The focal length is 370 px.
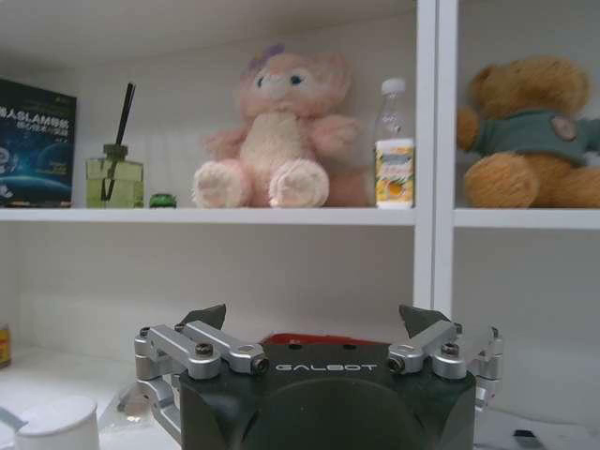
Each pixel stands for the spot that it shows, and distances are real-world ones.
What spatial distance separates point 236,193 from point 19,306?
80.0cm

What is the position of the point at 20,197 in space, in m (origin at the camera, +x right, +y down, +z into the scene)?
(-0.579, -0.065, 0.764)

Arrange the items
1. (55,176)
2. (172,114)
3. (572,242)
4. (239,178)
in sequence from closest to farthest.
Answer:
(239,178)
(572,242)
(172,114)
(55,176)

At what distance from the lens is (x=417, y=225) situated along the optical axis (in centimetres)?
39.0

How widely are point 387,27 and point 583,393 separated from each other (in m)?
0.656

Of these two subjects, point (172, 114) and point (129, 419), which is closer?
point (129, 419)

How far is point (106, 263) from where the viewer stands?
2.737ft

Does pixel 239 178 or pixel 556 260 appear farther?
pixel 556 260

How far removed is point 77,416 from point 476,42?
0.768 m

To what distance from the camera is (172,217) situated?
0.488m

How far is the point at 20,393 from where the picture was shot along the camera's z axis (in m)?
0.687

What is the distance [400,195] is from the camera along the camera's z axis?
423 millimetres

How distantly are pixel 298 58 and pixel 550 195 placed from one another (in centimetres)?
39.9

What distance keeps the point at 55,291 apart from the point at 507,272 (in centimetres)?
97.6

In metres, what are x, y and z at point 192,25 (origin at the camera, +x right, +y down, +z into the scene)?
(-0.182, -0.356, 0.642)

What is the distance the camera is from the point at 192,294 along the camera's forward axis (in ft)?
2.509

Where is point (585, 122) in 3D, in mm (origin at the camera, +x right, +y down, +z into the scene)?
(367, -134, 462)

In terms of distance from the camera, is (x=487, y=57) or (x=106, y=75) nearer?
(x=487, y=57)

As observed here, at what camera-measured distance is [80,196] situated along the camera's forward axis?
85.4 centimetres

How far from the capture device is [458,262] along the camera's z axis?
23.71 inches

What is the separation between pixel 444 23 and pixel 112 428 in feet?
2.342

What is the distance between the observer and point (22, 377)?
2.455 feet

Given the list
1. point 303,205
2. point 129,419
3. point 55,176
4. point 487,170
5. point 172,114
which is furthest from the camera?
point 55,176
